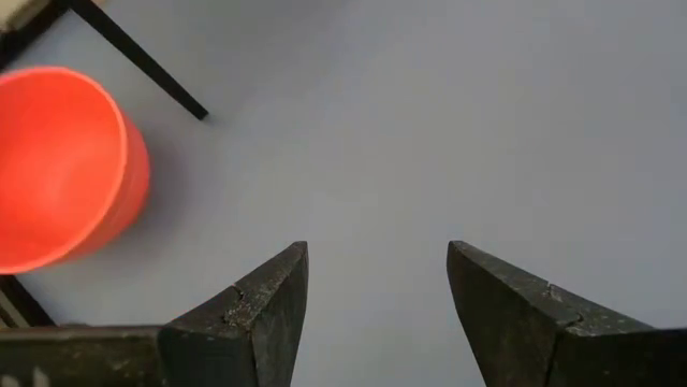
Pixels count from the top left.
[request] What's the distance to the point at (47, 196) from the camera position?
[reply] Roughly 0.301 meters from the viewpoint.
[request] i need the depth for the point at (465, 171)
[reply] Looks like 0.298 meters.
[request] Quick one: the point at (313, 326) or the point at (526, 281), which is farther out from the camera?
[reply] The point at (313, 326).
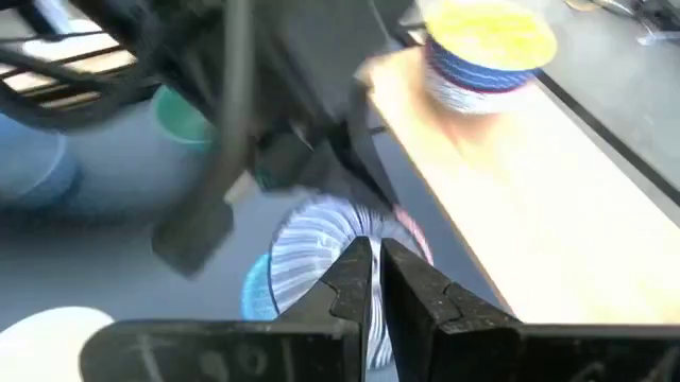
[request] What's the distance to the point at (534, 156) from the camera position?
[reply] Roughly 0.373 meters from the viewpoint.
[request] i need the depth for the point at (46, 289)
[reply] Looks like 0.433 meters.
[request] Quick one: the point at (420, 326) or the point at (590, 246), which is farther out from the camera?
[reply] The point at (590, 246).
